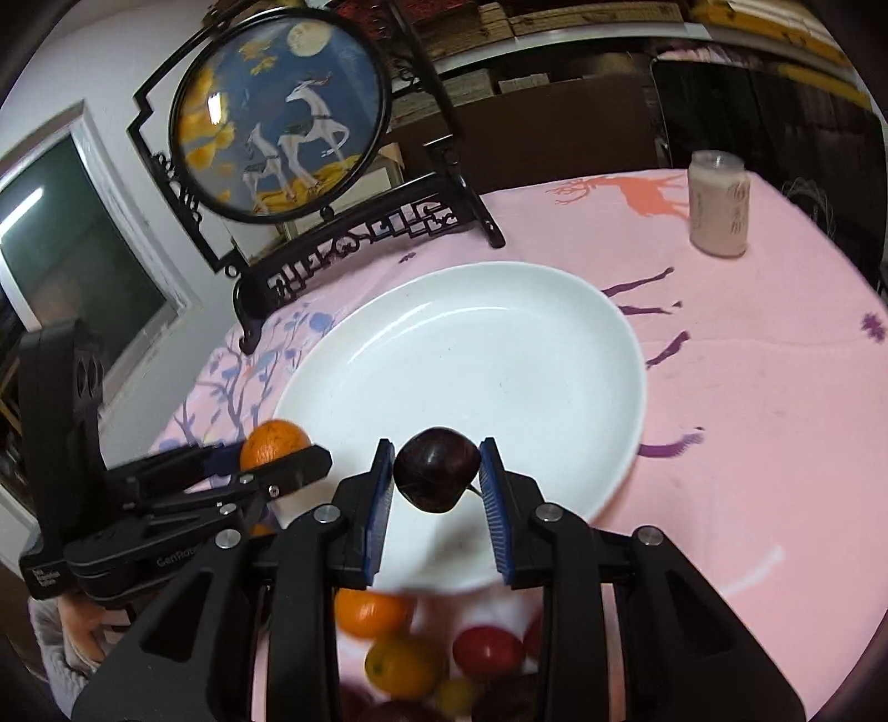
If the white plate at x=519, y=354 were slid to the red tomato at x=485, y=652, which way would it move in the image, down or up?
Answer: down
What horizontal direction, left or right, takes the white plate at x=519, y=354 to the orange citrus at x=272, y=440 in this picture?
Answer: left
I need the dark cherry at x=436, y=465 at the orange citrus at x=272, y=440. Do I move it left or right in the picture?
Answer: left
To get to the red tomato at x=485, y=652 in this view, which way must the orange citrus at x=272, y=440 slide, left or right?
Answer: right
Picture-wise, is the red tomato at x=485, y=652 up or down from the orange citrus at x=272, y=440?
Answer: down
